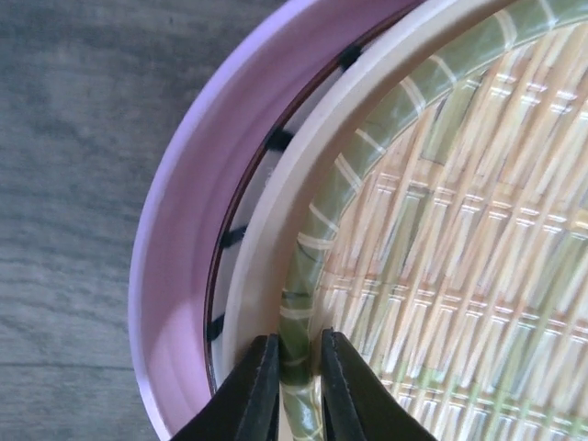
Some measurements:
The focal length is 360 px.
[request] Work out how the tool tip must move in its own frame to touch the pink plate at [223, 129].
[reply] left 2.0 cm / up 5.5 cm / forward 2.2 cm
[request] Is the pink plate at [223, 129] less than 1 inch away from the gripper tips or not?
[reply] nope
